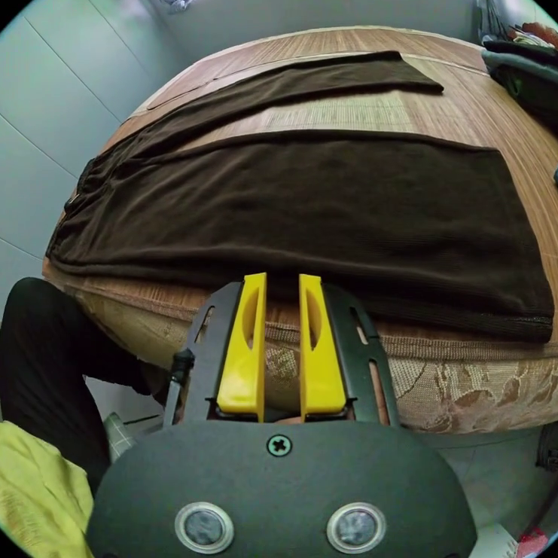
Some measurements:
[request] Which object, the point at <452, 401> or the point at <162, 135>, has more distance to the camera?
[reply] the point at <162, 135>
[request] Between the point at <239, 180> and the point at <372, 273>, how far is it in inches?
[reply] 8.6 inches
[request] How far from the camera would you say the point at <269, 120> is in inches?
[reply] 13.1 inches
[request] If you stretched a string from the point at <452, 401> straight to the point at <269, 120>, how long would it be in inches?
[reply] 19.2 inches
